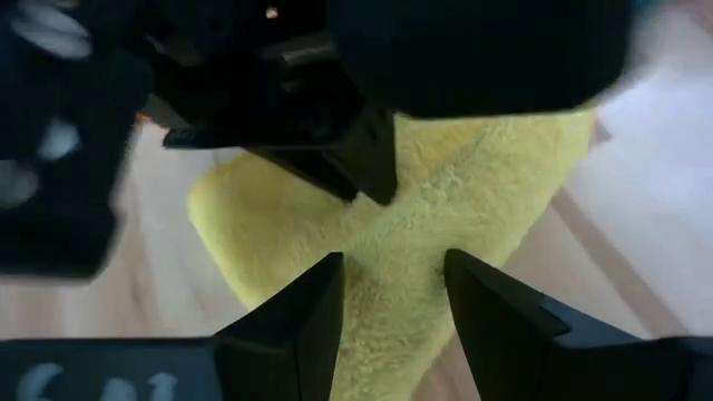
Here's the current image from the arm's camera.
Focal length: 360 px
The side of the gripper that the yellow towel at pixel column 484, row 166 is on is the right.
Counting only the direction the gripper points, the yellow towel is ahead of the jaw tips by 12 millimetres.
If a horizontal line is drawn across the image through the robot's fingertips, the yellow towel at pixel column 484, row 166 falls above it.
